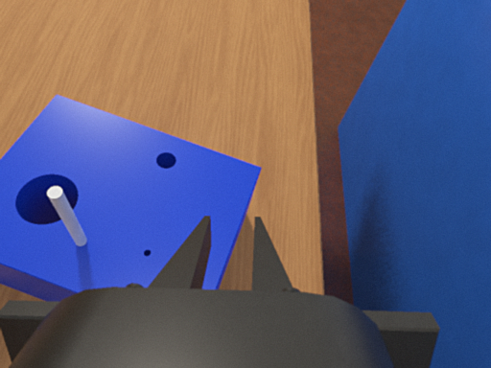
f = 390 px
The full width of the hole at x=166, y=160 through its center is 0.013 m.
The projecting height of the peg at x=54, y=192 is 0.054 m.
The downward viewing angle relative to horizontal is 57°.
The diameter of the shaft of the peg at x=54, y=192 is 0.006 m.
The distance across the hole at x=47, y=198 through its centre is 0.034 m.
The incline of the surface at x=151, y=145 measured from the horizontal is 0°.
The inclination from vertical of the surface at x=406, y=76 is 0°.
